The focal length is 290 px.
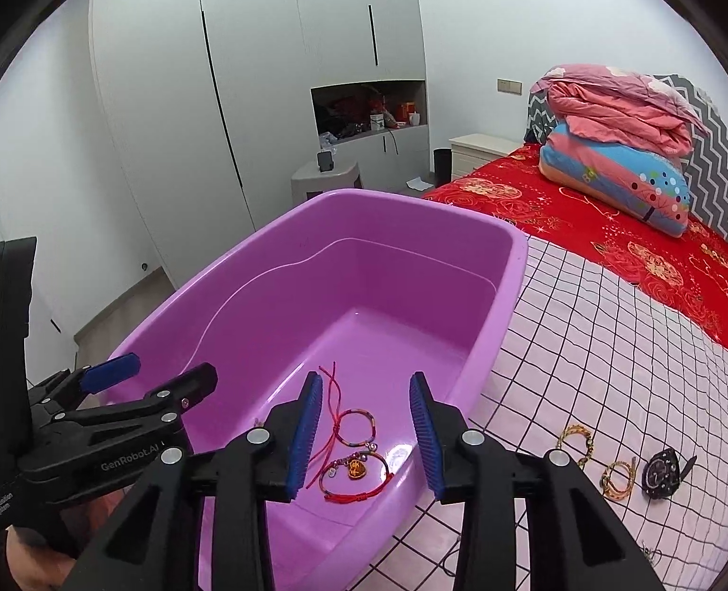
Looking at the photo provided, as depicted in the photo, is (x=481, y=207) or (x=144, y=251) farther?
(x=144, y=251)

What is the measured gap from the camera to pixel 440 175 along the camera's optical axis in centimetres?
195.5

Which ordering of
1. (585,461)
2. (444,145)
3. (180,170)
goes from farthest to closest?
(444,145), (180,170), (585,461)

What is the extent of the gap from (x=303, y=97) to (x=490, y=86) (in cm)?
123.9

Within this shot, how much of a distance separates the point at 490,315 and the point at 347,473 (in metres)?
0.225

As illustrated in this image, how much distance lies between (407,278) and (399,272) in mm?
13

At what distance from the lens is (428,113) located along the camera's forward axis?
1.949 metres

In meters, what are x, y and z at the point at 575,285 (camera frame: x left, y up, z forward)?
(-0.401, 0.025, 0.446)

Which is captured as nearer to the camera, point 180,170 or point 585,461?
point 585,461

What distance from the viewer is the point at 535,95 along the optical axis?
1.166m

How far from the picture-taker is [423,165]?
2203 mm

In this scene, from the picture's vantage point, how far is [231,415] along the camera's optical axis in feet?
1.001

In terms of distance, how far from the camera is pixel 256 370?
12.97 inches

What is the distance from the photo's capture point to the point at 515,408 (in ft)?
0.982

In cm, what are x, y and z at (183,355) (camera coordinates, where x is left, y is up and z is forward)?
(17.8, -5.6, 24.3)

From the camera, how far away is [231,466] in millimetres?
66

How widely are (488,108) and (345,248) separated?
194.8 cm

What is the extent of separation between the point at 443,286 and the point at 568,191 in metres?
0.882

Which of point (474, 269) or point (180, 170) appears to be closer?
point (474, 269)

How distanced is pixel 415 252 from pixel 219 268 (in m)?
0.220

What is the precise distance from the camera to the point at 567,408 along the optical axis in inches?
11.12

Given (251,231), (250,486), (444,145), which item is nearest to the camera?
(250,486)

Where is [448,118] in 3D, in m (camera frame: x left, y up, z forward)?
(-0.637, 1.367, 1.869)
